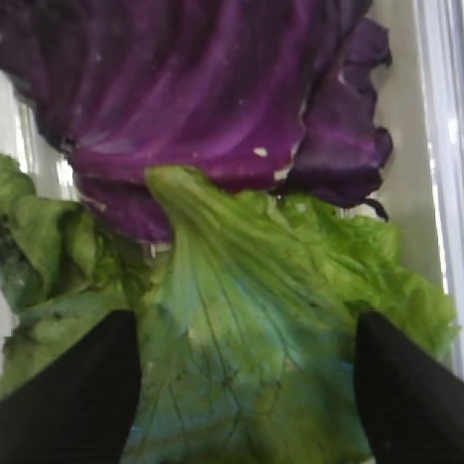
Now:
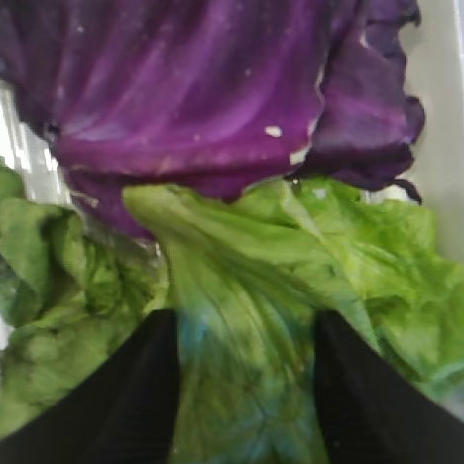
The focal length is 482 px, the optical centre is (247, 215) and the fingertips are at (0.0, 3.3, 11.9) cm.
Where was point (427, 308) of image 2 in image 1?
[390, 312]
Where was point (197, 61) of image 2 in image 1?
[199, 91]
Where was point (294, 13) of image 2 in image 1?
[283, 53]
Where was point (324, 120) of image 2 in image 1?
[305, 144]
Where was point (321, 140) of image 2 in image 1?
[302, 161]
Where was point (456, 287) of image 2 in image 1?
[413, 294]
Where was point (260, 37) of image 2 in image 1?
[253, 72]
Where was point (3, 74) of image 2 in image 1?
[28, 93]
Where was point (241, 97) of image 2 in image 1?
[234, 122]
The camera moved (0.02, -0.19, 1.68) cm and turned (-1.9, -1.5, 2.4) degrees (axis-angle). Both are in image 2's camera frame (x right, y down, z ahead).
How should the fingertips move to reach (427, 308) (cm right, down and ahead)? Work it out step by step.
Same point in image 1: (390, 312)
Lens distortion: small
With the camera's turn undone = (390, 312) rotated by (1.9, 1.5, -2.4) degrees = (407, 290)
Parallax in x = 407 - 427 = -20 px
Pixels from centre = 407 - 247 = 160 px
Depth = (focal length * move right - pixels from centre * move ahead) / parallax = (482 * 0.02 - 160 * 1.68) / (-20) = (9.64 - 268.8) / (-20) = -259.16 / (-20) = 13.0 cm
Right of the camera = (x - centre x) * depth / focal length = (427 - 247) * 13.0 / 482 = 4.9 cm
Down from the camera = (y - centre y) * depth / focal length = (308 - 215) * 13.0 / 482 = 2.5 cm
Offset = (right, down, depth) - fingertips = (4.9, 2.5, 13.0) - (0.0, 3.3, 11.9) = (4.9, -0.8, 1.1) cm
If I closed now, would that point be between the fingertips? maybe
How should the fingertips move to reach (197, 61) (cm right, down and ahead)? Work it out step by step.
Same point in image 1: (199, 91)
Lens distortion: small
With the camera's turn undone = (199, 91) rotated by (1.9, 1.5, -2.4) degrees = (206, 76)
Parallax in y = 76 - 61 = 15 px
Pixels from centre = 76 - 215 = -139 px
Depth = (focal length * move down - pixels from centre * move ahead) / parallax = (482 * (-0.19) - (-139) * 1.68) / 15 = (-91.58 - (-233.52)) / 15 = 141.94 / 15 = 9.5 cm
Right of the camera = (x - centre x) * depth / focal length = (197 - 247) * 9.5 / 482 = -1.0 cm
Down from the camera = (y - centre y) * depth / focal length = (61 - 215) * 9.5 / 482 = -3.0 cm
Offset = (right, down, depth) - fingertips = (-1.0, -3.0, 9.5) - (0.0, 3.3, 11.9) = (-1.0, -6.3, -2.4) cm
If I closed now, would that point be between the fingertips? no
